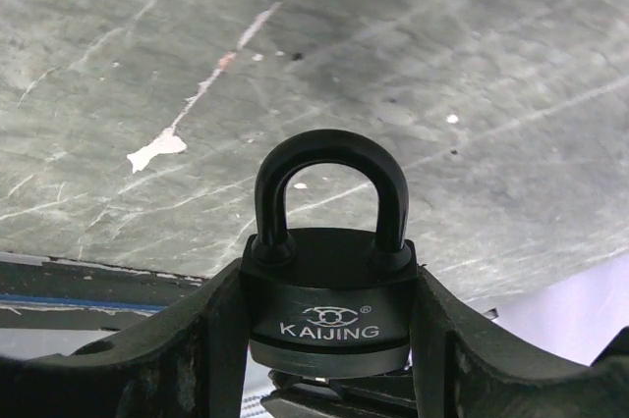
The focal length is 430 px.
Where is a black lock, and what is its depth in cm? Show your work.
Position in the image: (328, 278)
Opposite edges: (246, 244), (415, 263)
Span in the image = √((415 − 246)² + (263 − 244)²) = 170 px
Real span ≈ 5.2 cm
Distance from the camera = focal length × real span / span in the image = 430 × 5.2 / 170 = 13.2 cm
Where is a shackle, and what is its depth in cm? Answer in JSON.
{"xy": [323, 145], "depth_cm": 10.3}
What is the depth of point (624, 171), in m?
0.342
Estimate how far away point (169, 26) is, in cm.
15.0
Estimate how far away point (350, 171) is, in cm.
25.3
